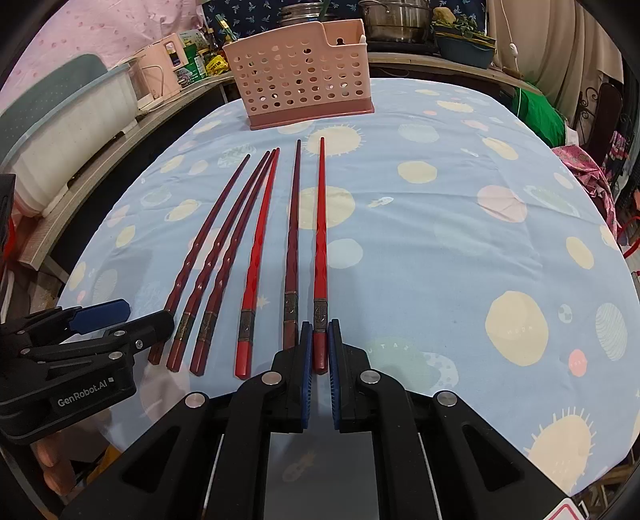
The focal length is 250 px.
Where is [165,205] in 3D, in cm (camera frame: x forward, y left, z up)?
(24.1, 18.2, 7.5)

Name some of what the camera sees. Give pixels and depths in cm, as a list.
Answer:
- pink holder [304, 80]: 25.4 cm

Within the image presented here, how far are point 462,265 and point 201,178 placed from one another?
280mm

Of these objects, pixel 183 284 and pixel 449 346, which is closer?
pixel 449 346

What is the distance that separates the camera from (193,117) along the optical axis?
60.5cm

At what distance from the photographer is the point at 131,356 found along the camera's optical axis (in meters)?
0.09

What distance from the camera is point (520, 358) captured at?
3.80 inches

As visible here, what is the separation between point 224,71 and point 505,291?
120.8cm

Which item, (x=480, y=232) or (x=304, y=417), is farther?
(x=480, y=232)

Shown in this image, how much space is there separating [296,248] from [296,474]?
0.442ft

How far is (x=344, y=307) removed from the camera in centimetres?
13.6

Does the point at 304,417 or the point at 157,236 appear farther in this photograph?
the point at 157,236

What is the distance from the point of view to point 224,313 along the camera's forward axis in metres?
0.14

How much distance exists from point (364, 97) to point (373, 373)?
0.34 meters

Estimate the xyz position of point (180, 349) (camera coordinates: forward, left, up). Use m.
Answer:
(0.132, 0.089, -0.051)

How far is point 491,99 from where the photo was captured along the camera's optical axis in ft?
1.12

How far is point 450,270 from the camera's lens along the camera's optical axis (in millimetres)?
136

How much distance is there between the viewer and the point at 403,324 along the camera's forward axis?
124 millimetres
